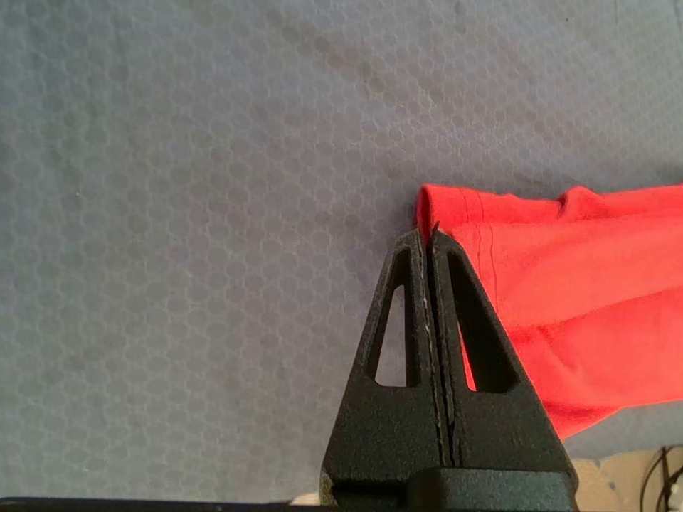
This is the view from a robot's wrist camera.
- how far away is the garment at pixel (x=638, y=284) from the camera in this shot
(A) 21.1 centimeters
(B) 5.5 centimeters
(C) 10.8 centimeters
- A
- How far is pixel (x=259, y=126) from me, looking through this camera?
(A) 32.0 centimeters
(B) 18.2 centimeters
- B
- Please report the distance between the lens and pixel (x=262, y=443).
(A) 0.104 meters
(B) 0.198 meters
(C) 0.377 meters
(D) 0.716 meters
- B
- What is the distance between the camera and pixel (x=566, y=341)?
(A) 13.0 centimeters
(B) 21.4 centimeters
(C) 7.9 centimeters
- B
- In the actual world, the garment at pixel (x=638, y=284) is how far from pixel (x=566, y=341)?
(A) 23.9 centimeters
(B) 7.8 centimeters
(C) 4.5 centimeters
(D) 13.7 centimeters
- C
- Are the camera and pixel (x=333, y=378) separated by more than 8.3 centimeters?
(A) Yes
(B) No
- A
